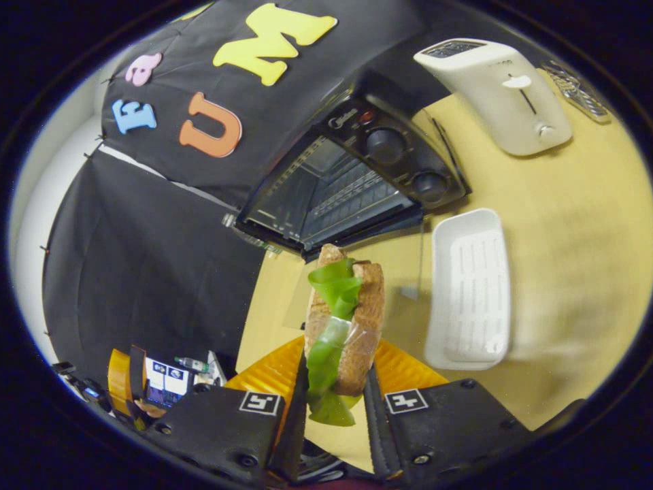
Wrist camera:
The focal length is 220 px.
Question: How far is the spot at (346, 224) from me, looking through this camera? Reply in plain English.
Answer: That's 13.7 in.

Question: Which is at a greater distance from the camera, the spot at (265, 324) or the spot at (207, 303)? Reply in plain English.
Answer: I think the spot at (207, 303).

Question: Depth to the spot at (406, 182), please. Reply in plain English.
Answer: I'd estimate 8.4 in.

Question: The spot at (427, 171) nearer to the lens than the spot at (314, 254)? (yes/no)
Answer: yes

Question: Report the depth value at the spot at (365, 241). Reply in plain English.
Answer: Depth: 13.3 in.

